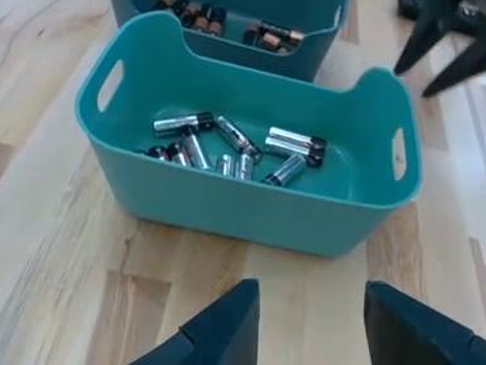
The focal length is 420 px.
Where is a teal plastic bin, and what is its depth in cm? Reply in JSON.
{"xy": [314, 217], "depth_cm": 24.7}
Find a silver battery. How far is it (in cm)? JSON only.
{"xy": [234, 135], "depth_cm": 33.1}
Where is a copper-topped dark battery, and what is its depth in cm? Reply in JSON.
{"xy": [216, 19], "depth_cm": 42.4}
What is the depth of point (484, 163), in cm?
40.1
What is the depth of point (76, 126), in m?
0.324
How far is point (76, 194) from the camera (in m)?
0.289
